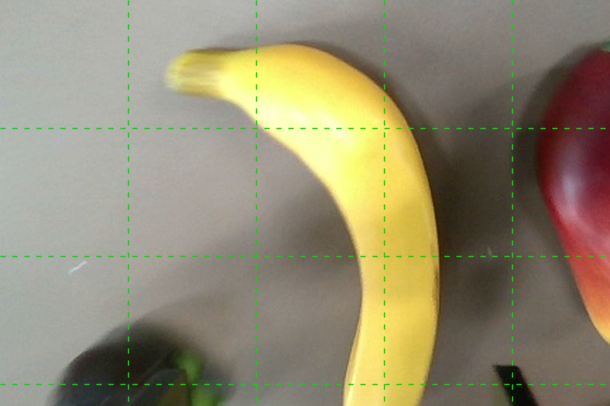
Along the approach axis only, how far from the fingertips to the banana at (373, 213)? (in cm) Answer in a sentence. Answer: The axial distance from the jaws to the banana at (373, 213) is 3.8 cm.
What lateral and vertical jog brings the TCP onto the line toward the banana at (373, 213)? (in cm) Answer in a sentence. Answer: To point right at the banana at (373, 213), I need to shift 0.9 cm to the right and 4.6 cm up.
